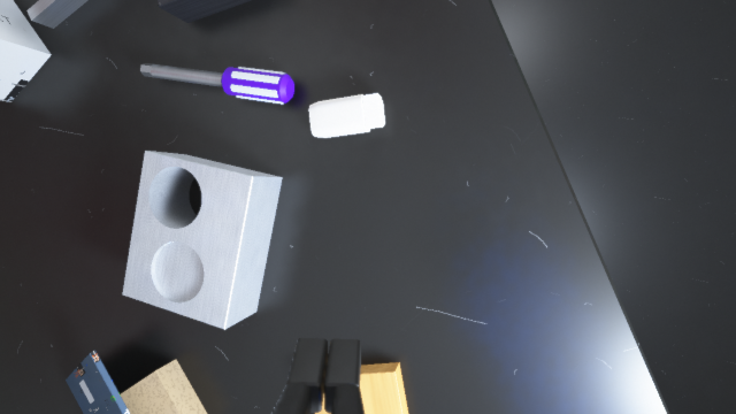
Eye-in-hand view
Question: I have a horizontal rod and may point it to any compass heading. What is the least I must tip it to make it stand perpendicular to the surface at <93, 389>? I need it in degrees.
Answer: 67°

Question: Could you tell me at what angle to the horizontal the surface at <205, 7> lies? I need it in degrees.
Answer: 90°

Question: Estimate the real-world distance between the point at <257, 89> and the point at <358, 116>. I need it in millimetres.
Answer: 73 mm

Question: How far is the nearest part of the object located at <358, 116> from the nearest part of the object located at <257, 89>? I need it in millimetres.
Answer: 18 mm

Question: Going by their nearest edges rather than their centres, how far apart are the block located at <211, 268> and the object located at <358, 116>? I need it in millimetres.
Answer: 40 mm

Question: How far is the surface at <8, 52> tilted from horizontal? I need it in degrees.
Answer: 90°

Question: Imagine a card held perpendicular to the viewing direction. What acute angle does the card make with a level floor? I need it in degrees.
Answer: 15°

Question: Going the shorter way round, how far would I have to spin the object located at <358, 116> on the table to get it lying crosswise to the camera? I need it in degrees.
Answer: 6°

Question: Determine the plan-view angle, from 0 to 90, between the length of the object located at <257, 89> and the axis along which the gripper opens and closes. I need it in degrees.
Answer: 9°

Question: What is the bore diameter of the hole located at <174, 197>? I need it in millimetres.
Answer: 41 mm

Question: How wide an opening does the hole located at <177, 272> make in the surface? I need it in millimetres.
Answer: 41 mm

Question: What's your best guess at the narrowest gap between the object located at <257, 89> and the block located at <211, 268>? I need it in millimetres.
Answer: 48 mm

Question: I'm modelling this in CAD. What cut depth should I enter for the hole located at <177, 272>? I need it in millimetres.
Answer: 4 mm

